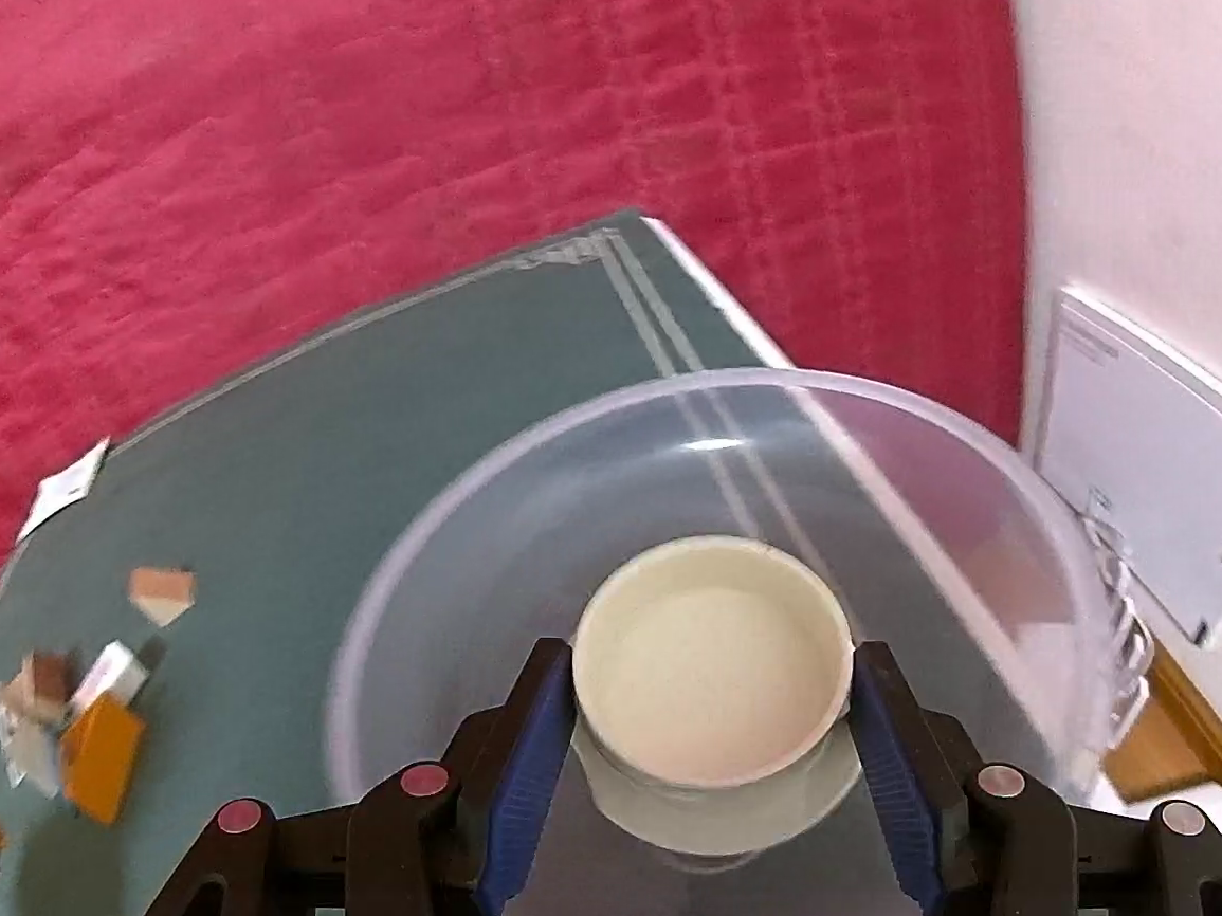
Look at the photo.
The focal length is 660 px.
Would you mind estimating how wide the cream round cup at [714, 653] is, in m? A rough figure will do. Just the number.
0.05
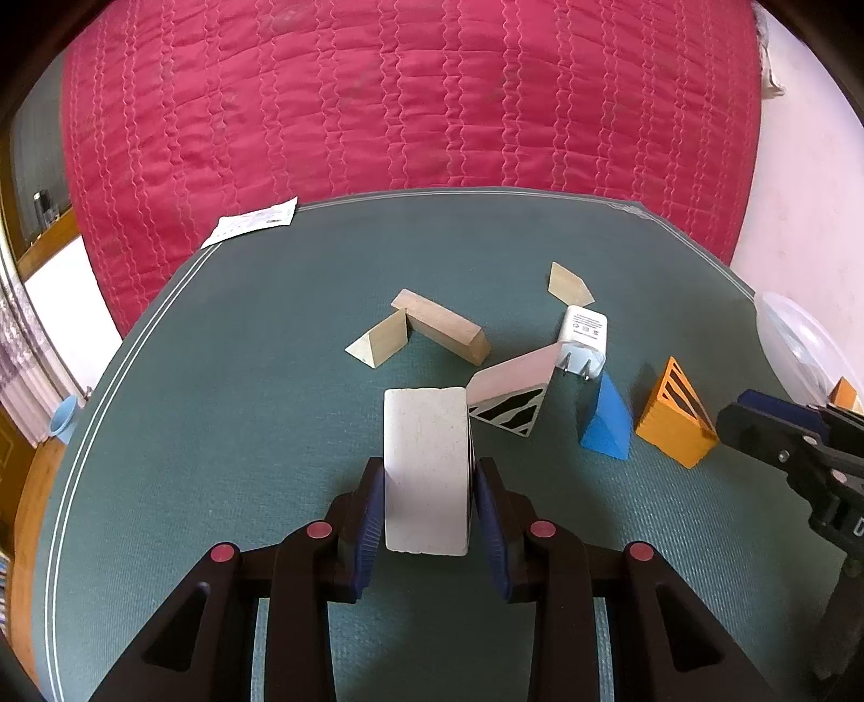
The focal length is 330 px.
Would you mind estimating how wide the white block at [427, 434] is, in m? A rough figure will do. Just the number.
0.03
